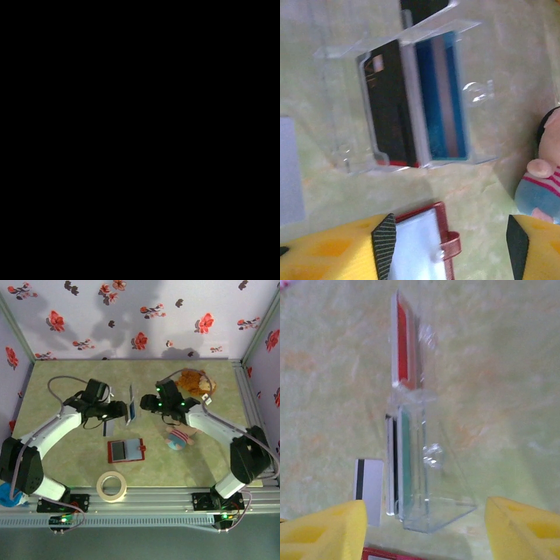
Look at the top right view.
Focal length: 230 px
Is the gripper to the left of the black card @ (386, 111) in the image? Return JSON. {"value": false}
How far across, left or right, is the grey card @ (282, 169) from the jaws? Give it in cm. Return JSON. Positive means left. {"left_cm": 13.5}
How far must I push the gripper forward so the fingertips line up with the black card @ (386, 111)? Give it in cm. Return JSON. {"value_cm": 9.2}
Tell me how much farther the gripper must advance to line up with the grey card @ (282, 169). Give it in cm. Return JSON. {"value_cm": 7.5}
